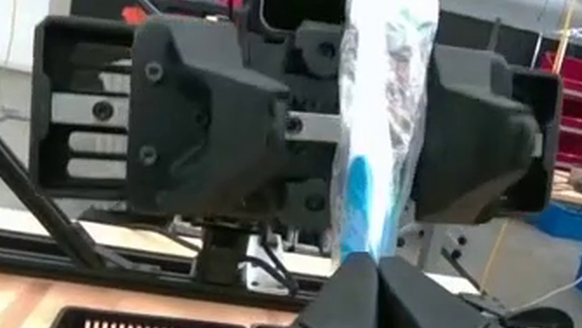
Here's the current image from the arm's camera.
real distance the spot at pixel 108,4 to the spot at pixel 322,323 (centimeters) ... 470.1
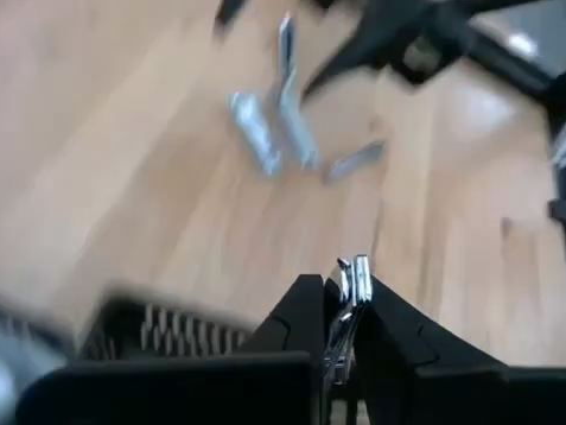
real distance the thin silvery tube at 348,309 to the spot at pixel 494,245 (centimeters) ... 34.0
